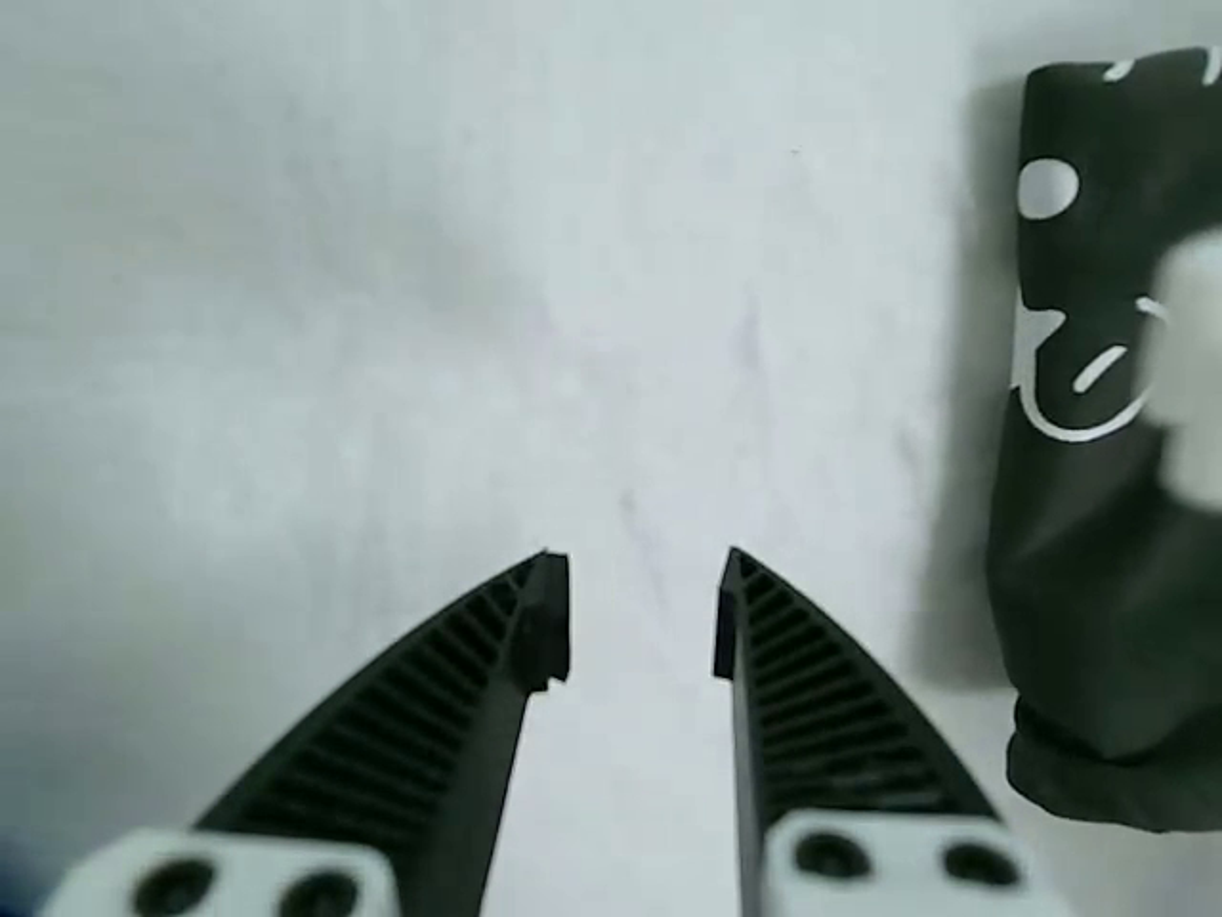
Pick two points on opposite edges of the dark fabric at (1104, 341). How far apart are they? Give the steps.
Actual span ≈ 14.0 cm
Edges: (1104, 65), (1104, 820)
Span in the image = 820 - 65 = 755 px
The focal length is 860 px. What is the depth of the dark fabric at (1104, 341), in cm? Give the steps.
Distance from the camera = focal length · actual span / span in the image = 860 · 14.0 / 755 = 15.9 cm
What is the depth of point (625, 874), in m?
0.217
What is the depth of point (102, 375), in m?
0.171
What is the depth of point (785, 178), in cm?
15.8
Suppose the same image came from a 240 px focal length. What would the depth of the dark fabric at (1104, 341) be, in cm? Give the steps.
Distance from the camera = focal length · actual span / span in the image = 240 · 14.0 / 755 = 4.5 cm
